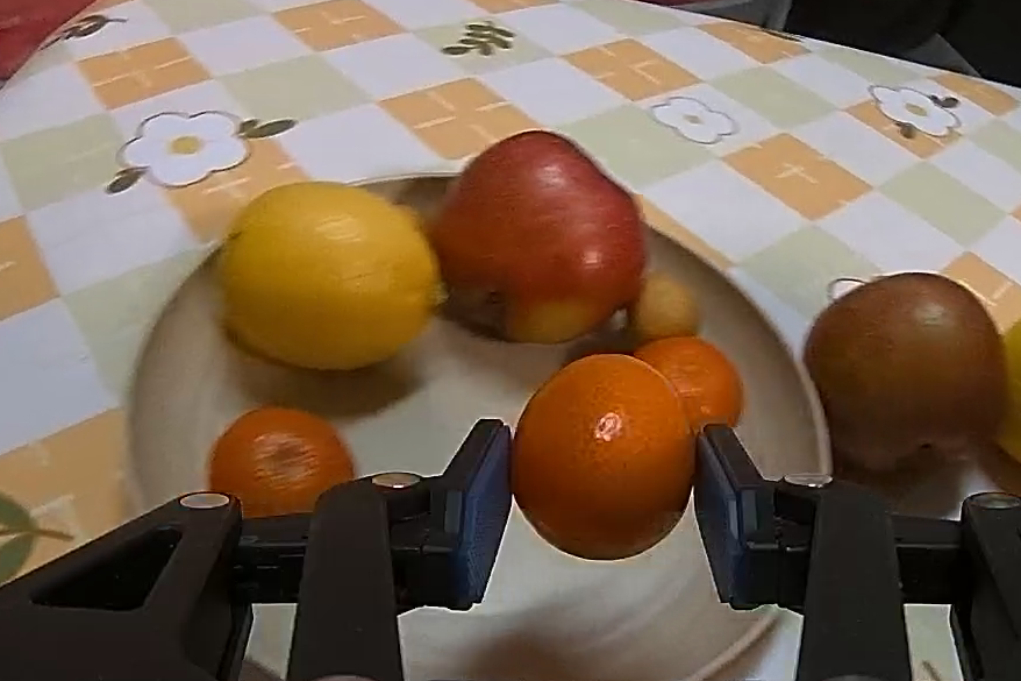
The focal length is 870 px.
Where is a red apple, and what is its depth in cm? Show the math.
Position in the image: (541, 245)
Edge pixels: (458, 179), (609, 316)
Size in the image = √((609 - 458)² + (316 - 179)²) = 204 px
Real size ≈ 6.1 cm
Depth = focal length · real size / size in the image = 870 · 6.1 / 204 = 26.0 cm
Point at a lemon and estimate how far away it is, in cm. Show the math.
Position in the image: (327, 271)
Edge pixels: (329, 183), (329, 369)
Size in the image = 369 - 183 = 186 px
Real size ≈ 5.2 cm
Depth = focal length · real size / size in the image = 870 · 5.2 / 186 = 24.3 cm
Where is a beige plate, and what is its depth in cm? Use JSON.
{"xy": [554, 618], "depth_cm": 20.4}
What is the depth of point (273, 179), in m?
0.322
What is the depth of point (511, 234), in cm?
24.5
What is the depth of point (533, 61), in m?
0.435
